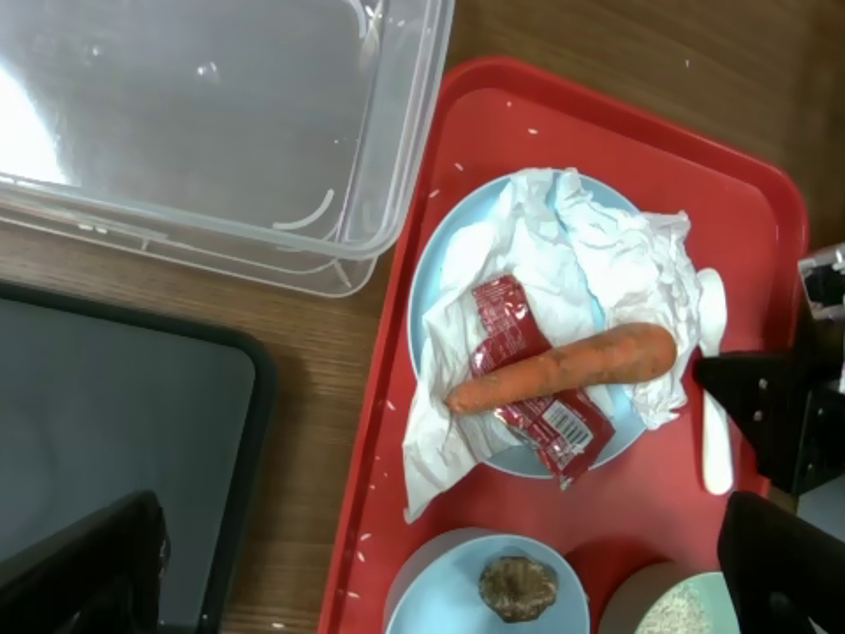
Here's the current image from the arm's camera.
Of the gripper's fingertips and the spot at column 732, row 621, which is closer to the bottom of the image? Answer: The spot at column 732, row 621
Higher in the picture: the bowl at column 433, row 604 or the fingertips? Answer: The fingertips
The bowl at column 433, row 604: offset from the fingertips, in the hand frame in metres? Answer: Left: 0.008 m, down: 0.224 m, forward: 0.154 m
